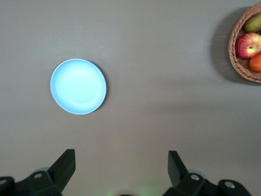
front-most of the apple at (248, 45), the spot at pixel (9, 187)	spot at pixel (9, 187)
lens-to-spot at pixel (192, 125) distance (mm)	611
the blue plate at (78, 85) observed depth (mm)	582
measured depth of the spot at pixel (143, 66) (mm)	566
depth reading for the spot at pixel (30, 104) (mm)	607
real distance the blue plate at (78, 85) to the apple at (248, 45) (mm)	567
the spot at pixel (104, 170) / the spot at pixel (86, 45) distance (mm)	502
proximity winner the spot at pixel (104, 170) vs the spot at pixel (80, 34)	spot at pixel (80, 34)
